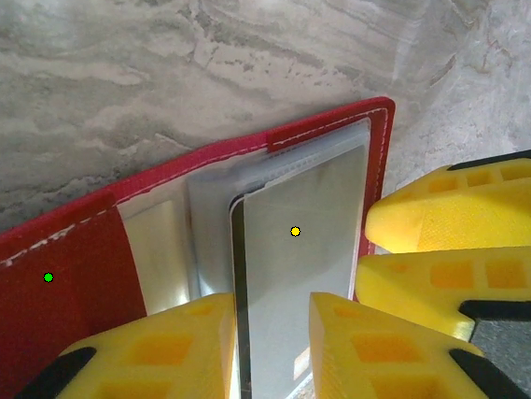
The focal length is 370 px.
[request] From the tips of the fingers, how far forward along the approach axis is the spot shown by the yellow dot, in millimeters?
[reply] 15 millimetres or so.
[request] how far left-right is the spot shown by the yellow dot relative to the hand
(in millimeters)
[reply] That's 6 millimetres right.
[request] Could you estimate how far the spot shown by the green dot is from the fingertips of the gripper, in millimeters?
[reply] 52 millimetres from the fingertips.
